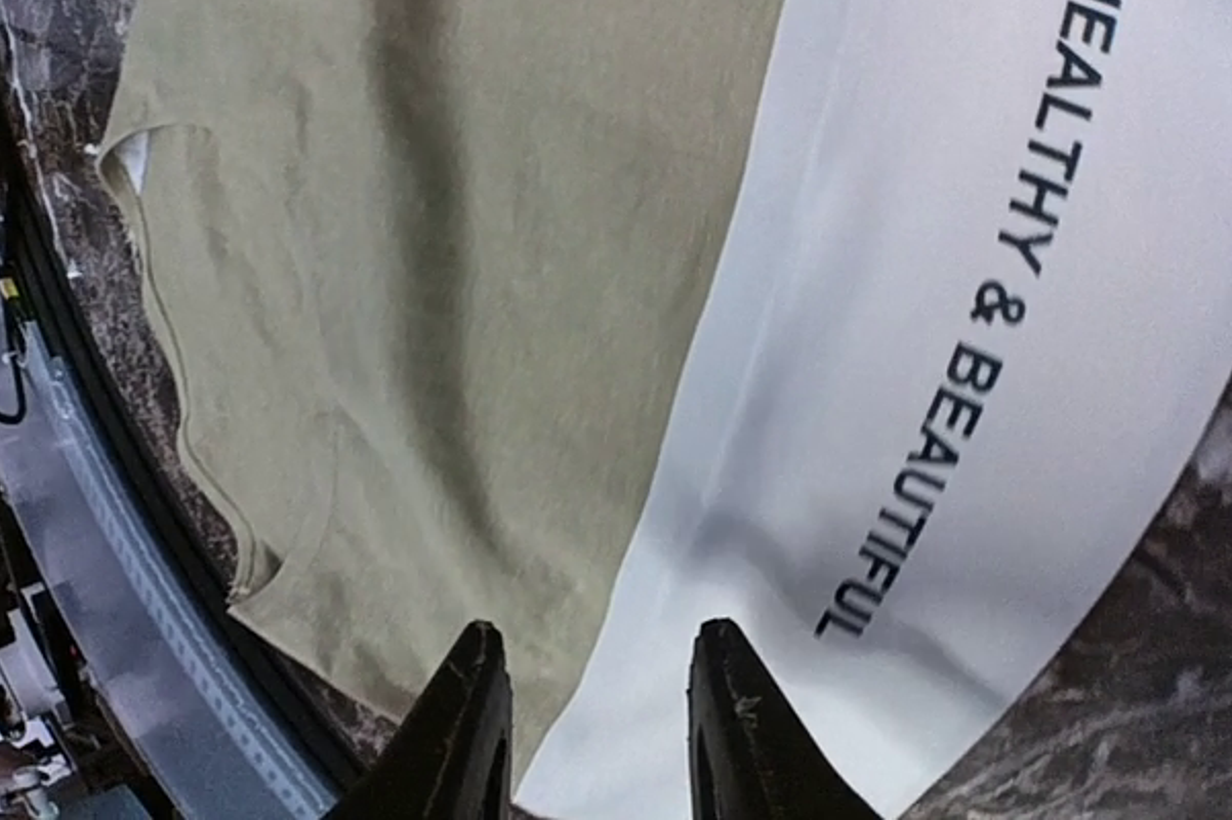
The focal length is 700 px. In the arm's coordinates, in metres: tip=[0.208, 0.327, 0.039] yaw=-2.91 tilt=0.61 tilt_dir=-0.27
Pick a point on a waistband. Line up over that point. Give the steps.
Waistband: pixel (984, 247)
Where the gripper would land: (676, 604)
Offset right in the picture: about 0.044 m
Offset up in the picture: about 0.063 m
Picture right, in the arm's axes = (cos(yaw), sin(yaw)) = (cos(-2.91), sin(-2.91)) = (-0.973, -0.230)
Picture up, in the arm's axes = (-sin(yaw), cos(yaw)) = (0.230, -0.973)
Move = offset right * picture right + offset up * picture up = 0.044 * (-0.973, -0.230) + 0.063 * (0.230, -0.973) = (-0.028, -0.071) m
Goal = tip + move = (0.208, 0.327) + (-0.028, -0.071) = (0.180, 0.256) m
Distance to move = sqrt((-0.028)^2 + (-0.071)^2) = 0.076 m
Lined up before the move (within 0.02 m)? 0.076 >= 0.02, so no
